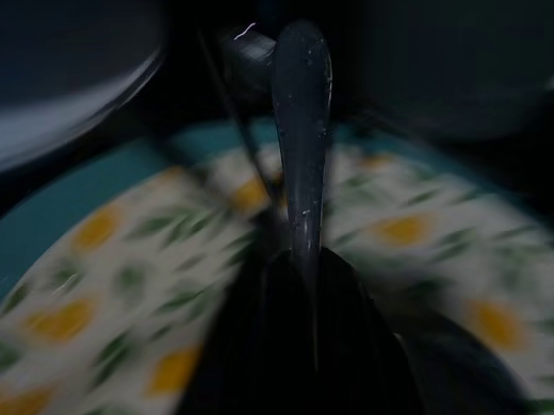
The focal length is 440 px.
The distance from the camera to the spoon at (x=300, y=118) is 12 cm.
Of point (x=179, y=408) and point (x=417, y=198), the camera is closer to point (x=179, y=408).
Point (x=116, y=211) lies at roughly 15 cm from the camera.
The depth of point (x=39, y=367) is 12 cm.
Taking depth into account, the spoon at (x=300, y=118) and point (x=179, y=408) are 8 cm apart.
